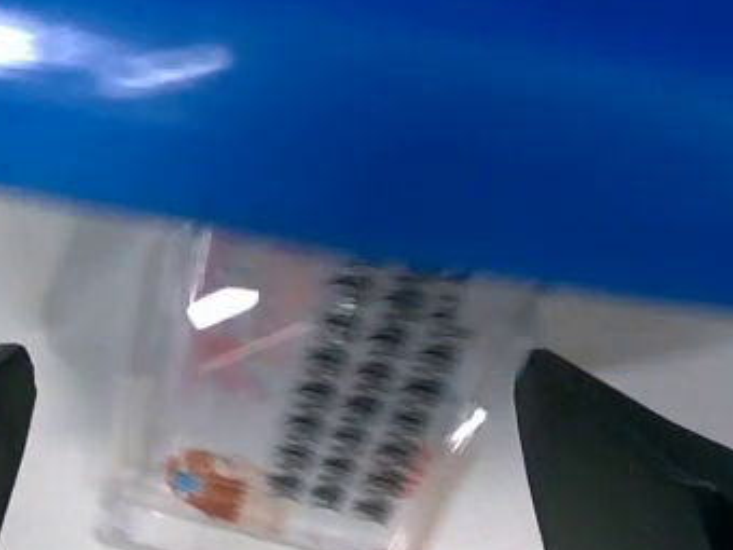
1. The spot at pixel (x=587, y=445) is it farther from camera than the spot at pixel (x=126, y=408)? Answer yes or no.
No
2. Judge whether the spot at pixel (x=16, y=309) lies more than 30cm away from the camera. Answer yes or no.
No
3. Tell me how far it is between the spot at pixel (x=76, y=130) and the spot at pixel (x=16, y=309).
I get 12.0cm.
4. how about the spot at pixel (x=546, y=423), is it farther than 20cm from the camera
Answer yes or no.
No
5. Could you figure out which of the spot at pixel (x=111, y=376) and the spot at pixel (x=76, y=130) is farther away?
That would be the spot at pixel (x=111, y=376).
6. Please compute the straight-line distance between the spot at pixel (x=126, y=408) and the spot at pixel (x=546, y=423).
About 8.0cm.
